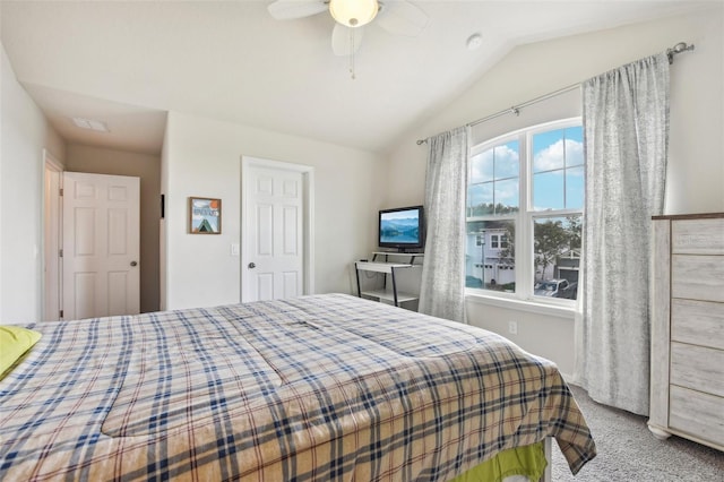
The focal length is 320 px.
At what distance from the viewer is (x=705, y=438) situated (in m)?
1.67

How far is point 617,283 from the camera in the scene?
7.14 ft

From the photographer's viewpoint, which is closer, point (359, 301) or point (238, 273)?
point (359, 301)

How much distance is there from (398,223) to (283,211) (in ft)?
4.65

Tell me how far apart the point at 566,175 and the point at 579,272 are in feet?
2.74

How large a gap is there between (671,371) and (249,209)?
11.8 ft

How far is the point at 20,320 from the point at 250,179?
7.33 ft

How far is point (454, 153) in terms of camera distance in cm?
342

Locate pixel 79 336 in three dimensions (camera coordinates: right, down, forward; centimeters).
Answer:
(-120, 41, 136)

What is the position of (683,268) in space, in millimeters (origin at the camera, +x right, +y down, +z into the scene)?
(1769, 152, 1754)

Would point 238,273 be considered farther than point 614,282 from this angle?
Yes

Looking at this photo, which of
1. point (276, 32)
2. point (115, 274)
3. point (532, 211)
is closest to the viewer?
point (276, 32)

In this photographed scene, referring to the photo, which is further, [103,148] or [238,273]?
[103,148]

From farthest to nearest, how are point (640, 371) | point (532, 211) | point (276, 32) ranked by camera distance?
point (532, 211) → point (276, 32) → point (640, 371)

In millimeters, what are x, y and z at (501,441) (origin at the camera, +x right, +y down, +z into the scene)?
(504, 725, 1151)

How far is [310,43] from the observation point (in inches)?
102

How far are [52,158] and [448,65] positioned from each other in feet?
13.5

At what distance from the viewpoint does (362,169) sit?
432 centimetres

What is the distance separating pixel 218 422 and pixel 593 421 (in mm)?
2346

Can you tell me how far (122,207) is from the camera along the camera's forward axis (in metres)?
4.03

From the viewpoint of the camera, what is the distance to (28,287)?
2.70 meters

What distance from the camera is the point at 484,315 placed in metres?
3.19

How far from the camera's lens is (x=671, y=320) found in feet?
5.88
